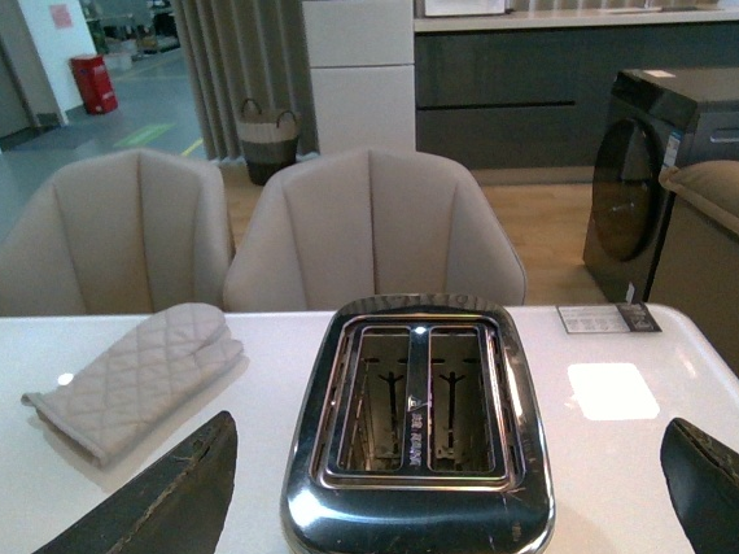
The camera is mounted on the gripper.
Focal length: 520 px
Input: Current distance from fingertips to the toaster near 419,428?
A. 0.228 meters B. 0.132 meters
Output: A
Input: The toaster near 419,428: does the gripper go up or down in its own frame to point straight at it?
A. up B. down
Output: B
